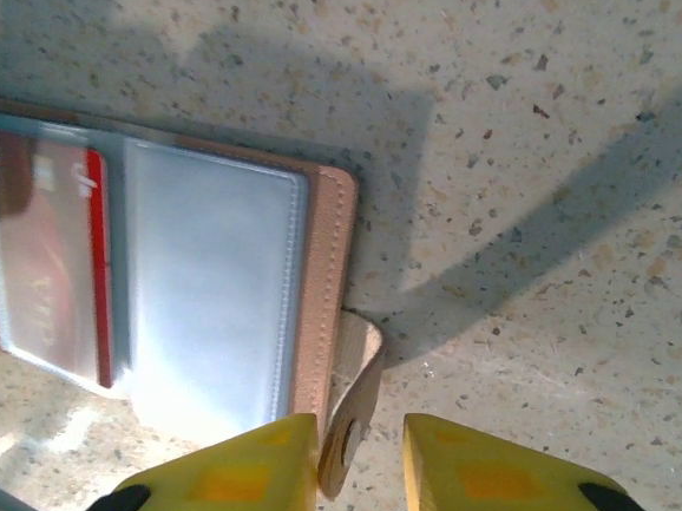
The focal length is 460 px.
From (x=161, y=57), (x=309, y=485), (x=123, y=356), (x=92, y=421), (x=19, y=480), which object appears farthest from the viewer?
(x=19, y=480)

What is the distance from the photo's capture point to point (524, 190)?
108 millimetres

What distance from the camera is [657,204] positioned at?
98 millimetres

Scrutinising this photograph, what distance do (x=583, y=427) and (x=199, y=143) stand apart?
0.432 ft

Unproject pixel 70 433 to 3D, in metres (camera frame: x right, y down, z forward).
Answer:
(-0.121, 0.080, 0.206)

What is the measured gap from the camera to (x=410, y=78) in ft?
0.367

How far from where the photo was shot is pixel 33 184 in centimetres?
15.5

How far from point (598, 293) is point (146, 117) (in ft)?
0.451

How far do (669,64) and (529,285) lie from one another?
0.054 meters

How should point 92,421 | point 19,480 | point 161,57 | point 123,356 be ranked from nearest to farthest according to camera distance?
point 161,57, point 123,356, point 92,421, point 19,480

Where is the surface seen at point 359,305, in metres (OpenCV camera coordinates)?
(0.005, 0.014, 0.133)

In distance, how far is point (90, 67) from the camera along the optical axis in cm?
14.9

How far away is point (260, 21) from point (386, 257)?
71mm

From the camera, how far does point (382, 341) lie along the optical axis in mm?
132

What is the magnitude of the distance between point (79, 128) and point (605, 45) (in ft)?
0.472

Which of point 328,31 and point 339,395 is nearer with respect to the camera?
point 328,31

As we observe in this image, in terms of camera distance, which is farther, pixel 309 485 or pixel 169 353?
pixel 169 353

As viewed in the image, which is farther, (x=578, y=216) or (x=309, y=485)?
(x=578, y=216)

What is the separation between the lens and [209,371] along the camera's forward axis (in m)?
0.146

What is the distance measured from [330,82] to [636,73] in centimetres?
6.9

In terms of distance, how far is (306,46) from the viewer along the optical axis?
0.120m

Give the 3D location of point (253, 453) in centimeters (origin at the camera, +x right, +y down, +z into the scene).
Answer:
(-1.4, 3.1, 7.2)

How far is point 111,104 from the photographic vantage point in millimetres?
150
